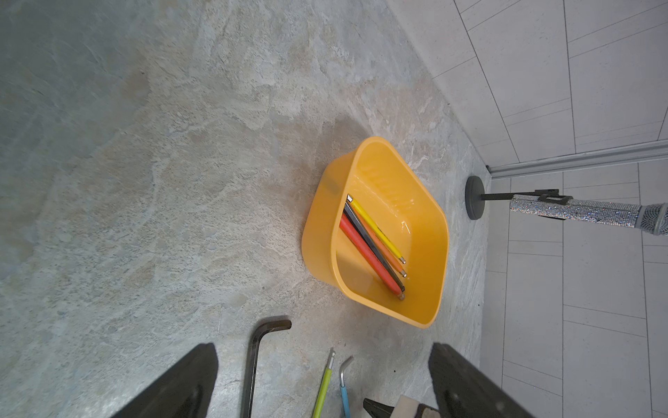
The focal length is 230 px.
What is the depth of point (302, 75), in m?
0.259
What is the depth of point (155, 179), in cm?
16.8
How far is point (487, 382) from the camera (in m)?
0.071
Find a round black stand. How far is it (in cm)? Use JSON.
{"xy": [474, 190], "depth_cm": 61.3}
